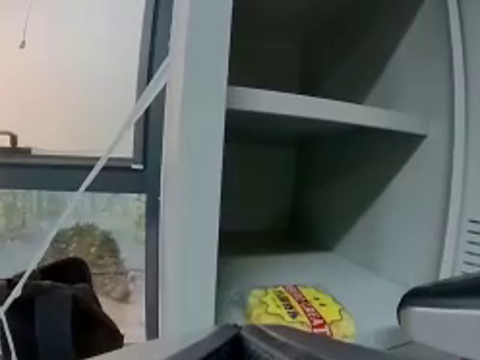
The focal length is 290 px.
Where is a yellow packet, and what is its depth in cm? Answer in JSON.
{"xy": [300, 308], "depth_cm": 20.9}
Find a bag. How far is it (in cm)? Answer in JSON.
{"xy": [57, 326], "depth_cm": 53.4}
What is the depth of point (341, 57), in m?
0.480
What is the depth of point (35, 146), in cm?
76.9
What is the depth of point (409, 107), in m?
0.337
